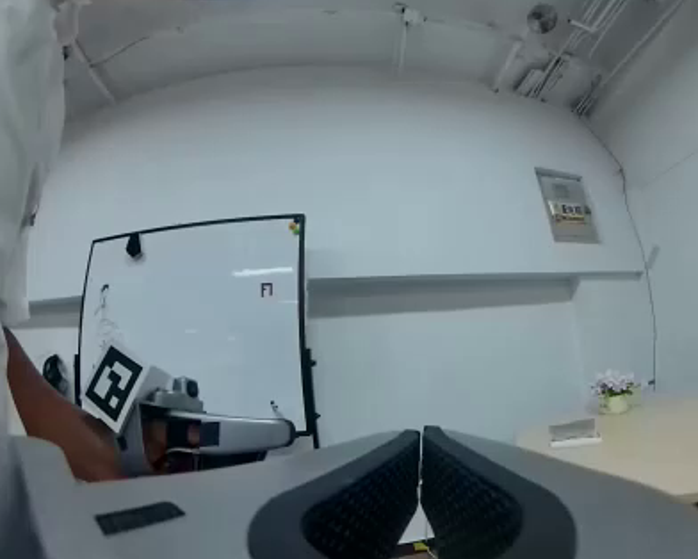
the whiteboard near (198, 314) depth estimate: 113 centimeters
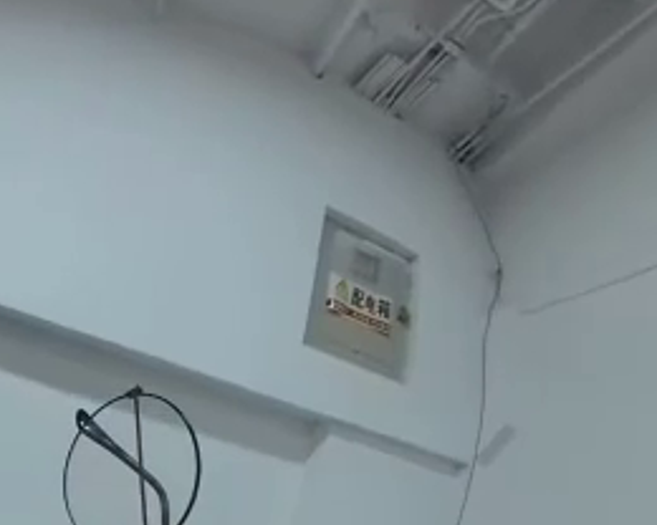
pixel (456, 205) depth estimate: 210 centimeters
